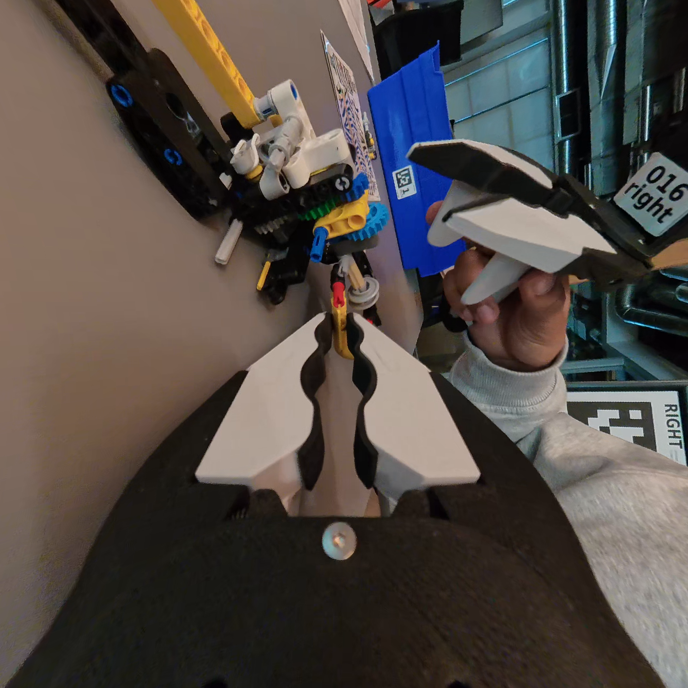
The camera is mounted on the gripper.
depth from camera for point column 617, row 102
Tell me briefly. Close to 371.2 cm.
depth from camera for the lego model seen at column 297, row 178
Tell me briefly. Close to 10.3 cm.
depth from camera for the grey table seen at column 93, row 335
Tell me briefly. Close to 7.4 cm.
depth from camera for point column 114, row 60
Tell me briefly. Close to 7.9 cm.
